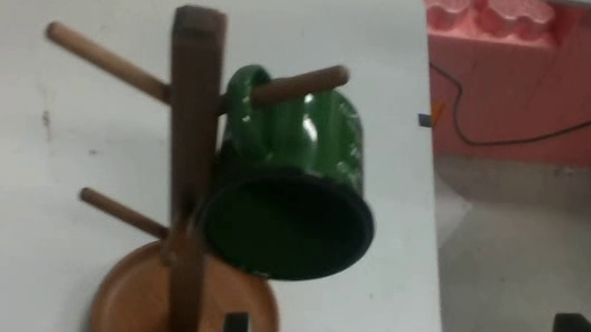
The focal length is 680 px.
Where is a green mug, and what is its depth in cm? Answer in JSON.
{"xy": [284, 214], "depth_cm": 38.8}
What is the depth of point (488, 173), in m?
1.408
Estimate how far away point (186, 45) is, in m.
0.284
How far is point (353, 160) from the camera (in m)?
0.340
